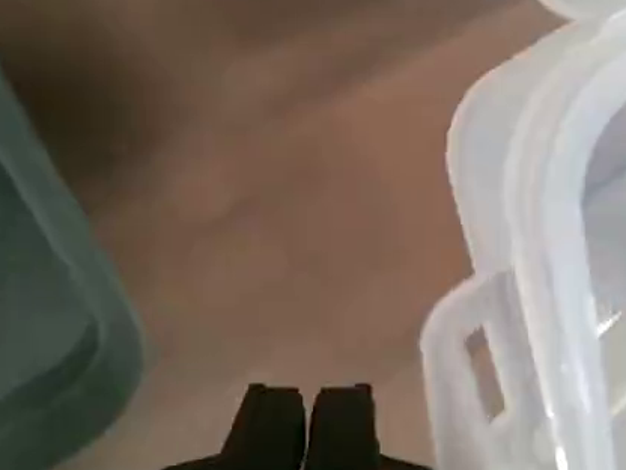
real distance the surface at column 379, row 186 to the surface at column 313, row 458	5 in
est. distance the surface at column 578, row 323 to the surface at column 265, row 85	5 in
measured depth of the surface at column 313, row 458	4 in
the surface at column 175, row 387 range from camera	8 in
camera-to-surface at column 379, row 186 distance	9 in
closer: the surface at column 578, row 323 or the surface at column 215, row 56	The surface at column 578, row 323
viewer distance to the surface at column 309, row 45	7 in
